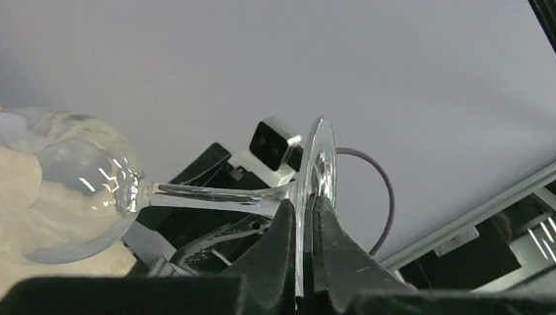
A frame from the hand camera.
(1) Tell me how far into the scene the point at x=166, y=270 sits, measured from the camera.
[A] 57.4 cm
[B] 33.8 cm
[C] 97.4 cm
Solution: C
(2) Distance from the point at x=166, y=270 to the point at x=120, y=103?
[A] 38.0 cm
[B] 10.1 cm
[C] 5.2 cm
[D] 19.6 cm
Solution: A
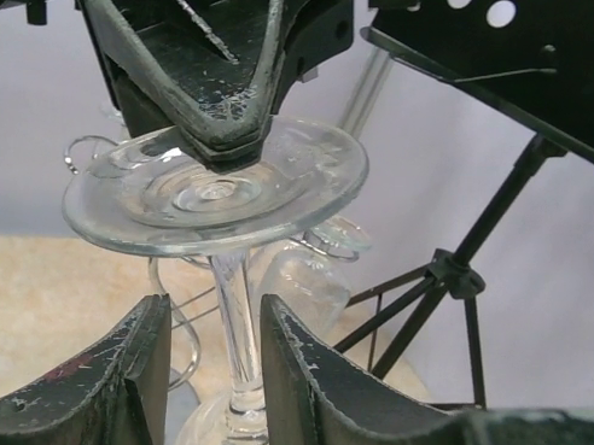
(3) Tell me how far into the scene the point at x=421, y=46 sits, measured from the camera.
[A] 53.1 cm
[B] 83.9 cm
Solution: A
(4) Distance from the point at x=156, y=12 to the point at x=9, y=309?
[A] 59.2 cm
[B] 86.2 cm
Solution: A
